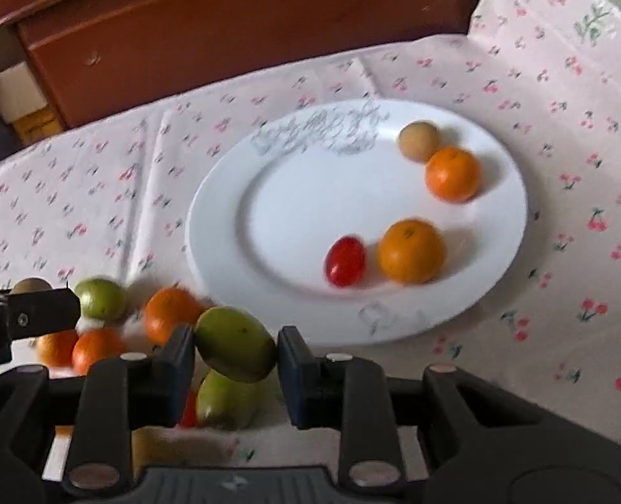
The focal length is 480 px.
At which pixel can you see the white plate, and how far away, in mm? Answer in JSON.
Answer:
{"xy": [277, 204], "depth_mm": 301}

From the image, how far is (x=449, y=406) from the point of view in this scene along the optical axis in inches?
3.07

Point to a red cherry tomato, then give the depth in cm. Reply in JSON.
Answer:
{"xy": [345, 260], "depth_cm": 23.9}

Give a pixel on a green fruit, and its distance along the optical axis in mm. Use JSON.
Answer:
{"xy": [236, 342], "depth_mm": 136}

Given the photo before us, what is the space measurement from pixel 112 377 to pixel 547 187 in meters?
0.273

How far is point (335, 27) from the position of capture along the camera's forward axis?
400 millimetres

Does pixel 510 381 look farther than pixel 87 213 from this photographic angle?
No

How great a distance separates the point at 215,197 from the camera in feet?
0.995

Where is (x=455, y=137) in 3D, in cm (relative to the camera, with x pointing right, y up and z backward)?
(9.8, 7.4, -30.1)

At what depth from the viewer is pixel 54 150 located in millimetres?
415

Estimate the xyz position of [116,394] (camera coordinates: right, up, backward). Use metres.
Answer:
(-0.034, -0.026, -0.078)

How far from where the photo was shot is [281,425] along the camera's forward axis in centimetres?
20.5

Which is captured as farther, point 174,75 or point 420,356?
point 174,75

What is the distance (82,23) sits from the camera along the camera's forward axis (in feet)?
1.169

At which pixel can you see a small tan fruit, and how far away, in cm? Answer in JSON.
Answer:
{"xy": [419, 140], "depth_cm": 28.7}

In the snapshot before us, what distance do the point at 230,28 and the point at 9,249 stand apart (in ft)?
0.891

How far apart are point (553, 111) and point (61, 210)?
15.69 inches

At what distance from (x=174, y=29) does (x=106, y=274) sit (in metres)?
0.232

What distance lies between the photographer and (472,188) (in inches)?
10.20

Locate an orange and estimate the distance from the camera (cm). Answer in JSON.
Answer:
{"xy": [451, 174], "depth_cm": 25.8}

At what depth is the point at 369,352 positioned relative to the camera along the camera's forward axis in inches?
8.76

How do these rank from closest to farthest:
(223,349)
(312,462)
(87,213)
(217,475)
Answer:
(217,475)
(223,349)
(312,462)
(87,213)
